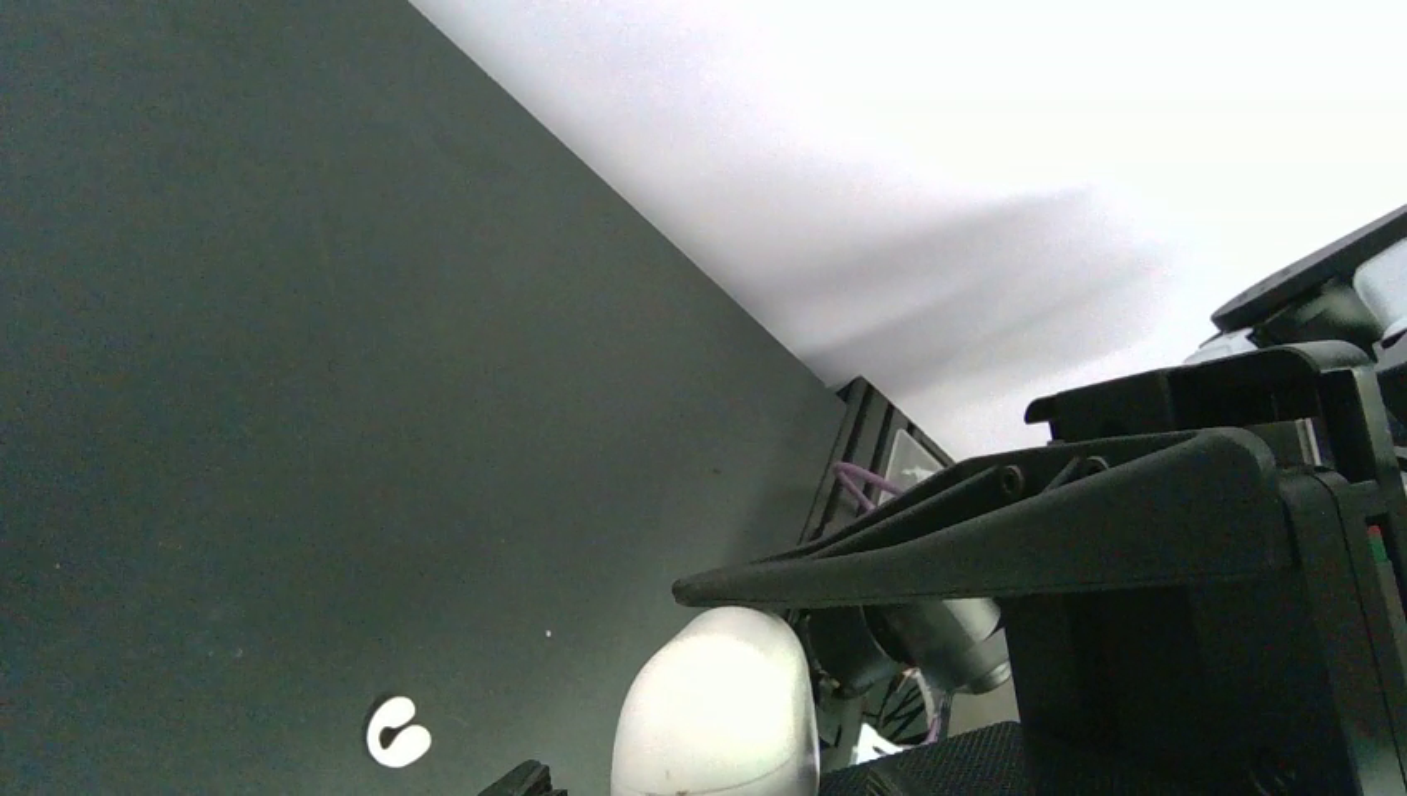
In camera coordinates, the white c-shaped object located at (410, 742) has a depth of 315mm.
